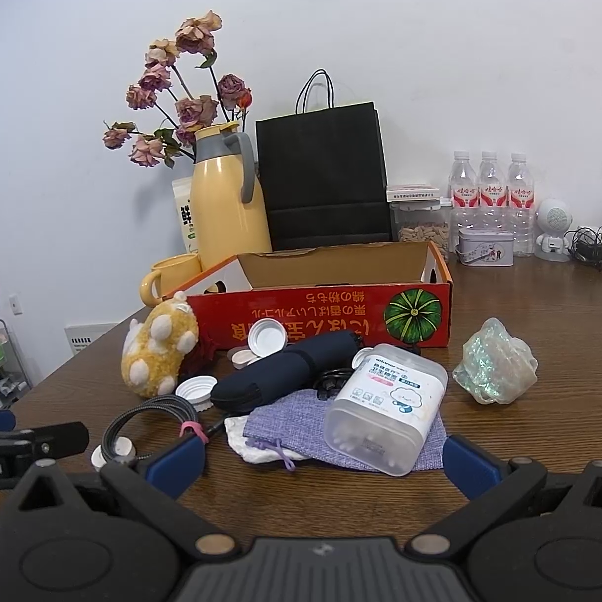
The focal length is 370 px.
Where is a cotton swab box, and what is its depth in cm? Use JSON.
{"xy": [387, 403], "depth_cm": 22.1}
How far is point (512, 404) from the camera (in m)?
0.274
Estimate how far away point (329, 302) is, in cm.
37.1
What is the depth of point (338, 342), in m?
0.326
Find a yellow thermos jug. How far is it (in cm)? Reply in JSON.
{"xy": [225, 201], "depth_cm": 58.2}
